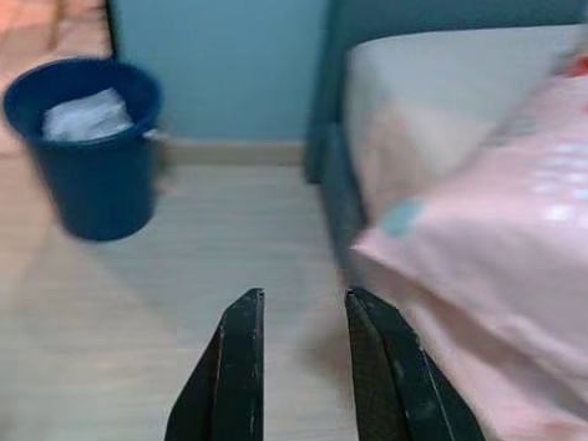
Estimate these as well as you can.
Q1. What's the length of the vector from the surface at [89, 425] to the surface at [547, 171]? Answer in m. Round it. Reply in plain English.
A1. The real-world distance between the surface at [89, 425] and the surface at [547, 171] is approximately 0.74 m.

Q2. The surface at [55, 333] further away than the surface at [94, 126]? Reply YES or NO.
A2. NO

Q3. Tell me how far it is between the surface at [47, 92] and the surface at [520, 112]. Answer in m. Round it. Reply in plain English.
A3. The segment joining the surface at [47, 92] and the surface at [520, 112] has a length of 0.86 m.

Q4. If you stretched a string from the surface at [405, 130] straight to the surface at [94, 126], how long would it be? Answer in m. Round it. Reply in plain English.
A4. The straight-line distance between the surface at [405, 130] and the surface at [94, 126] is 0.63 m.

Q5. Taking the surface at [547, 171] as the closer one, how much farther is the surface at [405, 130]? Answer in m. Round it. Reply in plain English.
A5. The surface at [405, 130] is farther from the camera than the surface at [547, 171] by 0.32 m.

Q6. How far is the surface at [89, 425] from me, looking through this camera? Answer in m. Round it. Reply in plain English.
A6. From the viewpoint of this photo, the surface at [89, 425] is 0.78 m away.

Q7. How far from the camera would you say the surface at [47, 92] is? Answer in m. Round it. Reply in plain English.
A7. The surface at [47, 92] is at a depth of 0.98 m.

Q8. What depth would a depth sensor at the camera report for the surface at [520, 112]? Answer in m. Round it. Reply in plain English.
A8. The camera's distance to the surface at [520, 112] comes out to 0.55 m.

